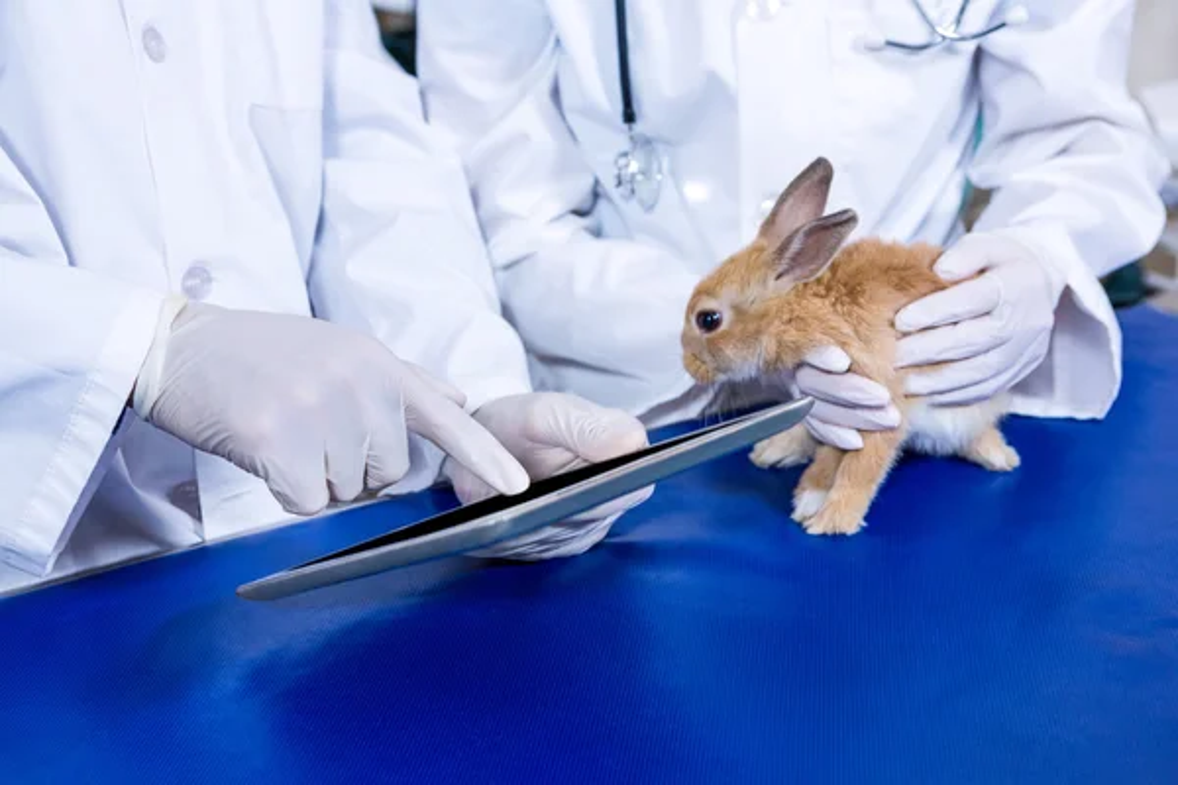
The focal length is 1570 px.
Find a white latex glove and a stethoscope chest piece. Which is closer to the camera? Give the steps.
White latex glove: at (303, 405), depth ≈ 66.9 cm
Stethoscope chest piece: at (639, 173), depth ≈ 88.3 cm
Depths: 66.9 < 88.3
Answer: white latex glove
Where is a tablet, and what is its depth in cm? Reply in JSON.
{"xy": [525, 505], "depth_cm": 58.7}
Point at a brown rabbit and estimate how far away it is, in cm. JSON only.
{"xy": [829, 313], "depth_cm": 71.5}
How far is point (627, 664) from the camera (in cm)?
63.0
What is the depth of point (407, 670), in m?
0.639
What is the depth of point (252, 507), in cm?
77.6
